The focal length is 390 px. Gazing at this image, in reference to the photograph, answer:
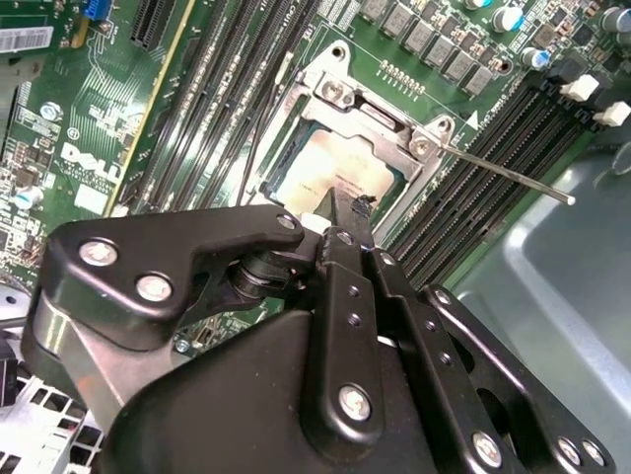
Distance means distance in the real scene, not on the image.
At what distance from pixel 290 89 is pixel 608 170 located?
5.63 inches

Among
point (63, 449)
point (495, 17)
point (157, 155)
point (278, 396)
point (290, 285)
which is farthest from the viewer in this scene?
point (63, 449)

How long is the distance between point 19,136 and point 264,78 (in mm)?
113

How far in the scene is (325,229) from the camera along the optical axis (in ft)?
0.42

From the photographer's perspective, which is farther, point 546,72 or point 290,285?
point 546,72

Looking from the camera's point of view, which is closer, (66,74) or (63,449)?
(66,74)

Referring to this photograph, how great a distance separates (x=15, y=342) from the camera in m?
0.23

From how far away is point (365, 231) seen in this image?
14.1cm

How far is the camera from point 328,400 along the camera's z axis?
0.198 ft

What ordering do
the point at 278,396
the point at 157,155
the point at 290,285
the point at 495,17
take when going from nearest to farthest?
the point at 278,396 → the point at 290,285 → the point at 495,17 → the point at 157,155

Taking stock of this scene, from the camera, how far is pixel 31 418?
0.22 metres

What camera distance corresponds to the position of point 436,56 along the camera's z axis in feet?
0.50

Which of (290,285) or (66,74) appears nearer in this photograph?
(290,285)

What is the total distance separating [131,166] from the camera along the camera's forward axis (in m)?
0.15

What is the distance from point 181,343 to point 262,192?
0.11 m

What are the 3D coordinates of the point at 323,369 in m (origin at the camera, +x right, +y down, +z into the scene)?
(0.002, 0.023, 0.066)

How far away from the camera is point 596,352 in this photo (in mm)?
137

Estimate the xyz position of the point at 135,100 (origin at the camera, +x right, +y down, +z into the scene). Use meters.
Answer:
(-0.076, -0.057, 0.165)

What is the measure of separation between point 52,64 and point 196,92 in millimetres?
59

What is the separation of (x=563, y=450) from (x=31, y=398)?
0.28 metres

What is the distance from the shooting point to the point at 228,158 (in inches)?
6.91

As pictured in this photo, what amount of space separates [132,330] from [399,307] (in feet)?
0.20

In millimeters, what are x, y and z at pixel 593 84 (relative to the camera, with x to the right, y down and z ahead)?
(106, -57, 147)
